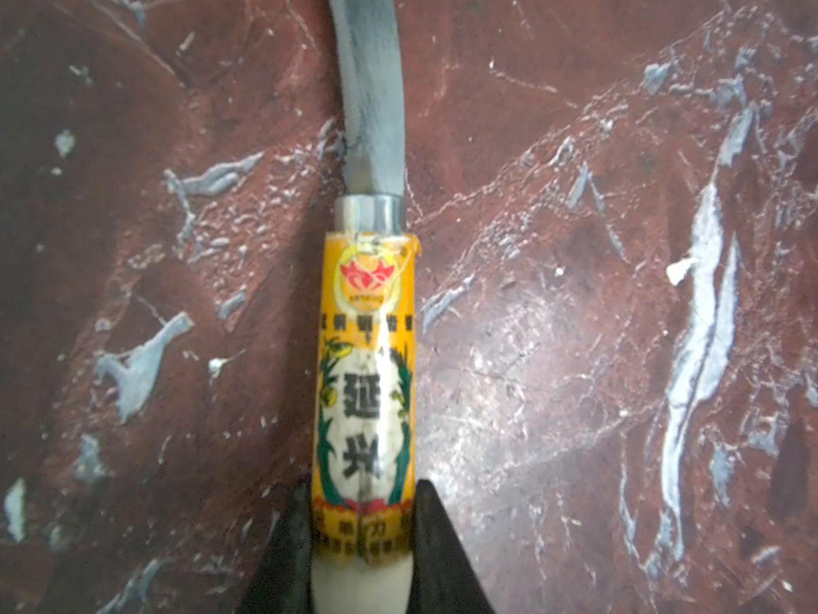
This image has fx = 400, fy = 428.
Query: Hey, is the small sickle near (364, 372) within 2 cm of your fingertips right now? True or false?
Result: false
